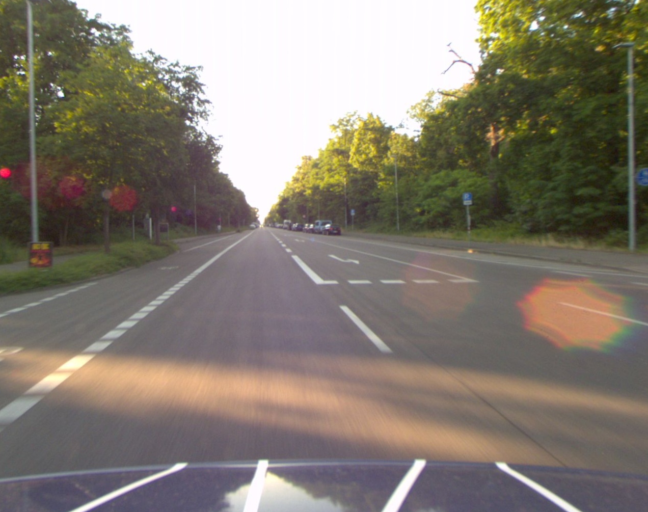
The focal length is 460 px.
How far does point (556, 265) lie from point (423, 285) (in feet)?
29.9

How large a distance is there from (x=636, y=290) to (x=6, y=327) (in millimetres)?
13729

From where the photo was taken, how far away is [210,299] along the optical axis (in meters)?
10.3

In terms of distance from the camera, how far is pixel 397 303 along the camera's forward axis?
9.64 metres

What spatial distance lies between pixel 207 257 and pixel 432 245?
52.9 ft

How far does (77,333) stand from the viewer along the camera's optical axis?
7221mm

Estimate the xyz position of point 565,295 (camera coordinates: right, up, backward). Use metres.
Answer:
(5.22, -0.82, -11.16)

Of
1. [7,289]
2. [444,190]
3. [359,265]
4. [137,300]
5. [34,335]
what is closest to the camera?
[34,335]

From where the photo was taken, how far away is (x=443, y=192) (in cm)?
4460

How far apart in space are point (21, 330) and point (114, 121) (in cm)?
1000

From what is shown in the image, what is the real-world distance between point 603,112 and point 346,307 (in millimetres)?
19960

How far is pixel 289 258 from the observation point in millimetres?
20765

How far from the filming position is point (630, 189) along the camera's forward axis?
75.0 feet

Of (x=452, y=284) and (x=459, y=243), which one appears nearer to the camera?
(x=452, y=284)

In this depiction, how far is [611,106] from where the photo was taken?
23.1 metres

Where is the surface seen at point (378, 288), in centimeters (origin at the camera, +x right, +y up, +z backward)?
(125, -77, -1181)

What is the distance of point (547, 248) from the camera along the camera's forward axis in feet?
84.9

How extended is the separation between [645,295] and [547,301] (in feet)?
8.59

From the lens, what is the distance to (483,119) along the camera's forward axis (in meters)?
27.6

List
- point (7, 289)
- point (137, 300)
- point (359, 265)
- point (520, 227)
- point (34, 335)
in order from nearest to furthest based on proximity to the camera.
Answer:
point (34, 335)
point (137, 300)
point (7, 289)
point (359, 265)
point (520, 227)

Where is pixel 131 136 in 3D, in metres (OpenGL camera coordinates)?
(-7.13, 4.40, -16.02)

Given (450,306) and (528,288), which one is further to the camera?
(528,288)

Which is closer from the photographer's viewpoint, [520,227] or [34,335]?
[34,335]
